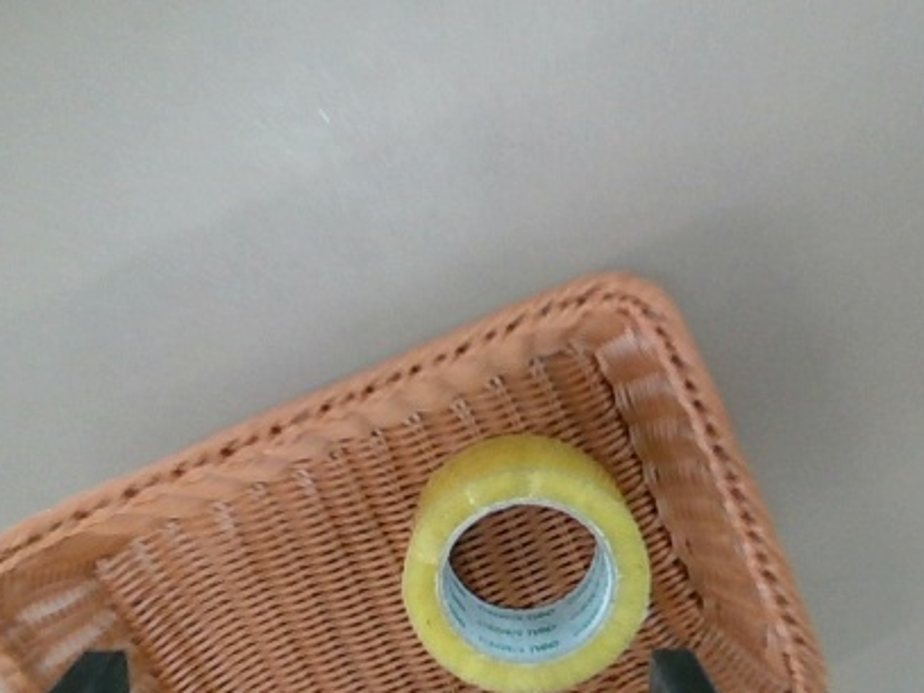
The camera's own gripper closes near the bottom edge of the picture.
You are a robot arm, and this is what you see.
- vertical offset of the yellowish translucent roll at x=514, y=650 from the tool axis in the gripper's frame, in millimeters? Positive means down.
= 98
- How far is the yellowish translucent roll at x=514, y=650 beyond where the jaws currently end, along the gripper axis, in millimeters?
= 222
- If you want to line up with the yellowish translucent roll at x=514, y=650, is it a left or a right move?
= right
